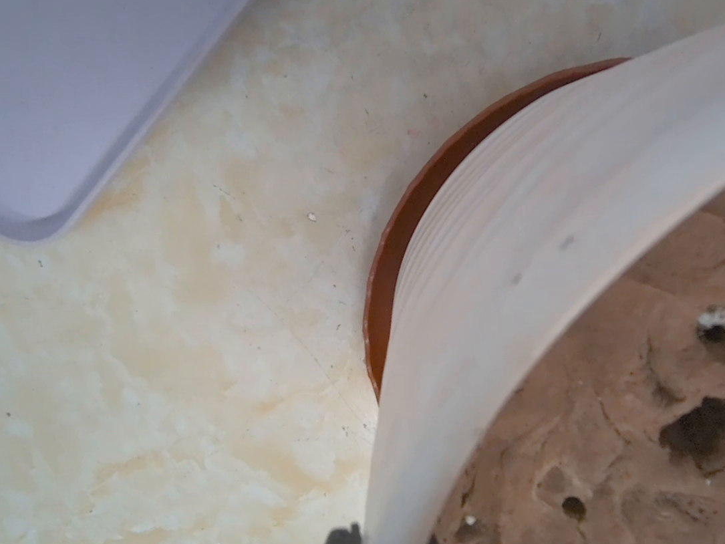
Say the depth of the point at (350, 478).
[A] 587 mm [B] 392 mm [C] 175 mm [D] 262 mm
D
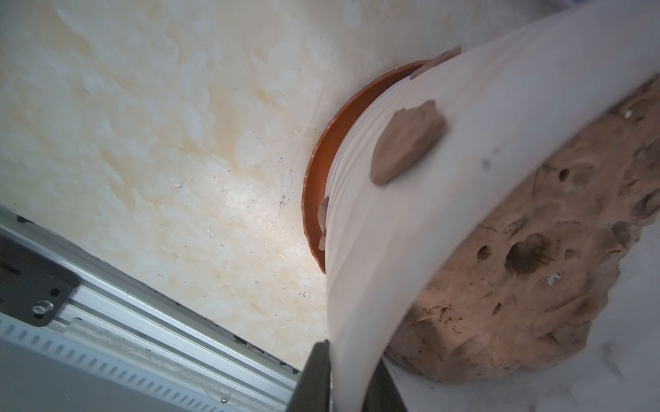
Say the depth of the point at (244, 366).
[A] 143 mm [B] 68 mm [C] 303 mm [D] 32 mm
C
